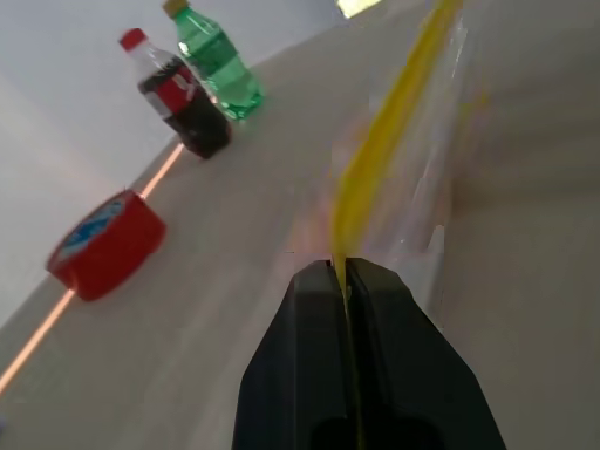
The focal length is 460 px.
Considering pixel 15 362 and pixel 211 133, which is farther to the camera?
pixel 211 133

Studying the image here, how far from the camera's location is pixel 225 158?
523mm

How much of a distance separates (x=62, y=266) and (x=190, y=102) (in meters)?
0.224

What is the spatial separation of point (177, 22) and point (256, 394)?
56.2cm

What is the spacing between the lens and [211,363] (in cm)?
25.0

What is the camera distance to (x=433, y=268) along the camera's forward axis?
198 millimetres

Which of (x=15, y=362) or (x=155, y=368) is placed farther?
(x=15, y=362)

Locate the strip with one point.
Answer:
(360, 198)

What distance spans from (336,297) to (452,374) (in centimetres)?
2.2

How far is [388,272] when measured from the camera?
86mm

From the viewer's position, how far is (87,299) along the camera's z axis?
1.460 feet

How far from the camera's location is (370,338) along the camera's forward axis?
69mm

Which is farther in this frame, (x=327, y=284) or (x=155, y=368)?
(x=155, y=368)

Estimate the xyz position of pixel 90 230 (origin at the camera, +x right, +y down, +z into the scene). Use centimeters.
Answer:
(-20.6, 0.5, 45.1)

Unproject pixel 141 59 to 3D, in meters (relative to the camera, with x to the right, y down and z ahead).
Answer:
(-0.172, -0.180, 0.502)

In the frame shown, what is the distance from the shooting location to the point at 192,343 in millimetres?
276

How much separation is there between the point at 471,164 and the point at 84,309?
37.0cm

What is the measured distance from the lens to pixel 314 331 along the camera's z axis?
0.229ft
